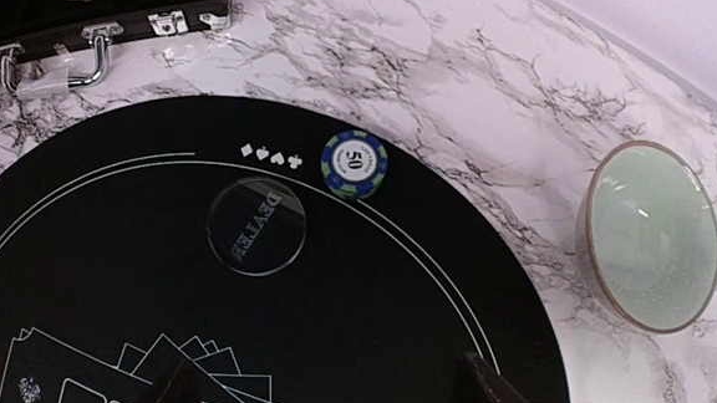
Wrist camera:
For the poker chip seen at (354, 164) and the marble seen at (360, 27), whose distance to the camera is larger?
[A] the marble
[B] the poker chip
[A]
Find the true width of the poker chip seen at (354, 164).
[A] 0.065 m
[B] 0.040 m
[B]
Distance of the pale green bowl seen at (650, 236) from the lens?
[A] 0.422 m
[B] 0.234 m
[B]
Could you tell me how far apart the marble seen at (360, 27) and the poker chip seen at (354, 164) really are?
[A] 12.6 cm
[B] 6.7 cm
[A]
